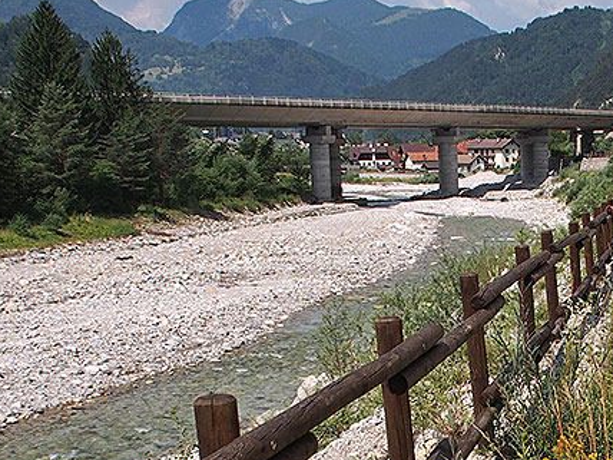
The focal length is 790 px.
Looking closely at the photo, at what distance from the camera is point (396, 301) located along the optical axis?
13.3 m

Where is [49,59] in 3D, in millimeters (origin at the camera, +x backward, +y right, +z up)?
(-54471, -16099, 10963)

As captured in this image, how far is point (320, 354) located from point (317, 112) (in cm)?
5784

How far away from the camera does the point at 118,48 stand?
195ft

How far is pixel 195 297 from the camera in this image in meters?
22.4

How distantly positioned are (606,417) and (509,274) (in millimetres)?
1568

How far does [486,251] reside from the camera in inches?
680

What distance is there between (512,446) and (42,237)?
39.2 meters

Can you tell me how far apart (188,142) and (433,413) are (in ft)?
175

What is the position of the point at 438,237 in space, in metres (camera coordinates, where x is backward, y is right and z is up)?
(-37.80, 6.48, -0.35)

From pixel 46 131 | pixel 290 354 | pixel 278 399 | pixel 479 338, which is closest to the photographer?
pixel 479 338

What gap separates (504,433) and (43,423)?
27.3 feet

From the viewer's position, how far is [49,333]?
18594 millimetres

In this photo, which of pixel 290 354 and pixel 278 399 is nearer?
pixel 278 399

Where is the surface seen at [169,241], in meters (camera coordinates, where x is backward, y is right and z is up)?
(-44.74, -7.16, -0.63)

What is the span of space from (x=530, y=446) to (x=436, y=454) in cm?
117

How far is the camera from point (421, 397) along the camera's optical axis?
7.06 meters

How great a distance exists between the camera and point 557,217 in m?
42.8

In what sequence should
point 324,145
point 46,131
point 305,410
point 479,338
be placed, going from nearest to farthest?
1. point 305,410
2. point 479,338
3. point 46,131
4. point 324,145

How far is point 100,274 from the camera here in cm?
2995

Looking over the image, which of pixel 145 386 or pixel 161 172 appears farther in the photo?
pixel 161 172

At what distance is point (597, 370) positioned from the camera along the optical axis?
6245mm

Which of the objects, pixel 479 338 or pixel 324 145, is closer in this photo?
pixel 479 338
